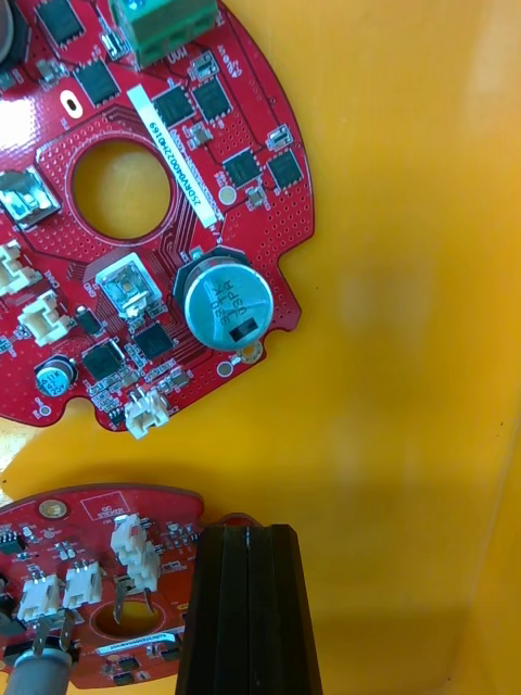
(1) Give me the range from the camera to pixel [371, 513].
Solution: About 124 mm
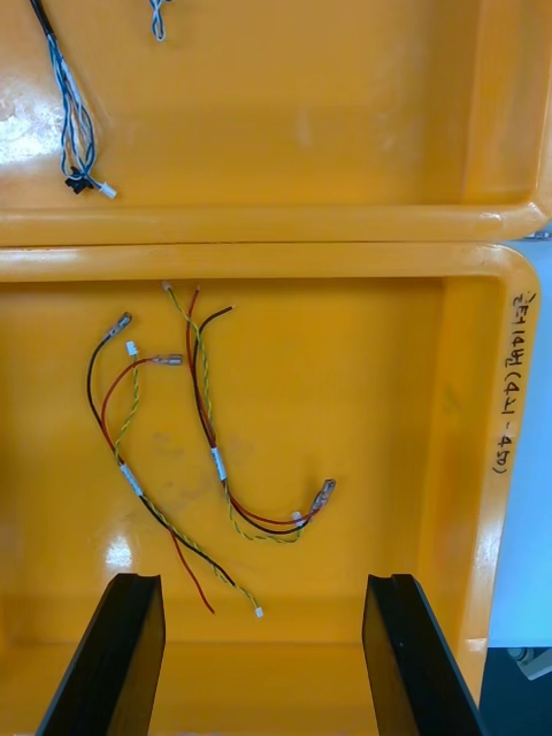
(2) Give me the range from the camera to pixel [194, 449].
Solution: About 294 mm
